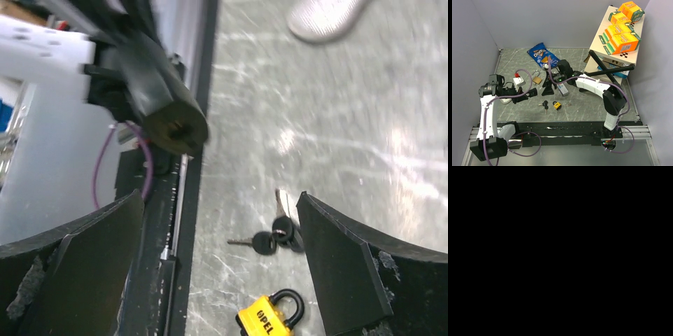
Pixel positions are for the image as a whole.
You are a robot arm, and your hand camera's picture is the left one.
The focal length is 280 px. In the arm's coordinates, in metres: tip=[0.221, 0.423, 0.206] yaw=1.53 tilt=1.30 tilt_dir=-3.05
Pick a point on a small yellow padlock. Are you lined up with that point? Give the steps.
Small yellow padlock: pixel (271, 315)
Spot straight below the gripper: (294, 240)
Gap right in the picture ≈ -0.026 m
Gap up in the picture ≈ -0.072 m
Picture right, in the arm's axes = (cos(yaw), sin(yaw)) = (cos(1.53), sin(1.53)) = (0.041, 0.999)
Picture up, in the arm's axes = (-sin(yaw), cos(yaw)) = (-0.999, 0.041)
Move = gap right × picture right + gap up × picture up = -0.026 × (0.041, 0.999) + (-0.072) × (-0.999, 0.041) = (0.071, -0.029) m
Goal = tip + move = (0.221, 0.423) + (0.071, -0.029) = (0.292, 0.394) m
Distance to move = √(0.071² + (-0.029)²) = 0.077 m
Lined up (within 0.02 m)? 0.077 ≥ 0.02, so no
